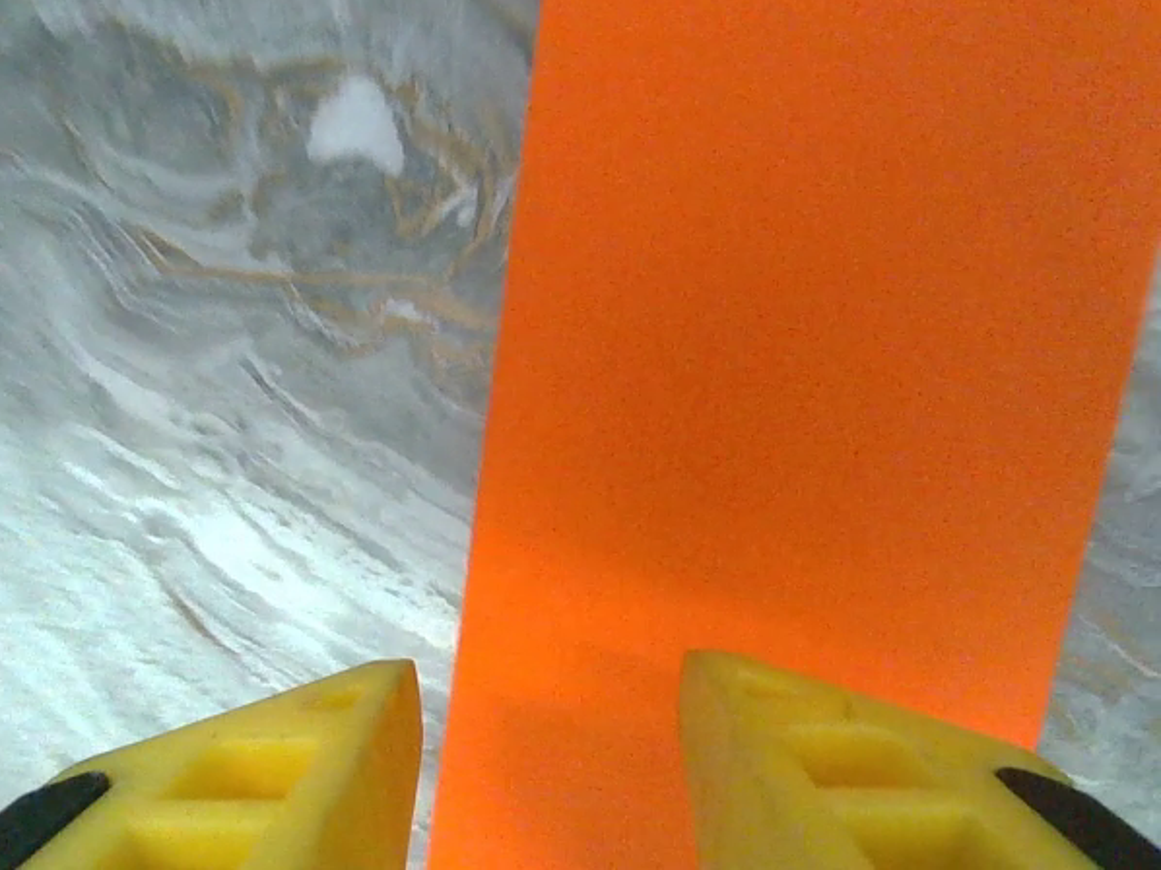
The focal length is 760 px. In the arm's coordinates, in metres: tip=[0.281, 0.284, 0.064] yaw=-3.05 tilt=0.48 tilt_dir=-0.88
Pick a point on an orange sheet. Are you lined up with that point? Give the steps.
Orange sheet: at (839, 200)
Spot straight below the gripper: (622, 581)
Gap right in the image ≈ 0.038 m
Gap up in the image ≈ 0.066 m
Image right, in the arm's axes = (cos(yaw), sin(yaw)) = (cos(-3.05), sin(-3.05)) = (-0.996, -0.091)
Image up, in the arm's axes = (-sin(yaw), cos(yaw)) = (0.091, -0.996)
Move = gap right × image right + gap up × image up = 0.038 × (-0.996, -0.091) + 0.066 × (0.091, -0.996) = (-0.032, -0.069) m
Goal = tip + move = (0.281, 0.284) + (-0.032, -0.069) = (0.249, 0.215) m
Length of the move = √((-0.032)² + (-0.069)²) = 0.076 m
Lined up (within 0.02 m)? 0.076 ≥ 0.02, so no
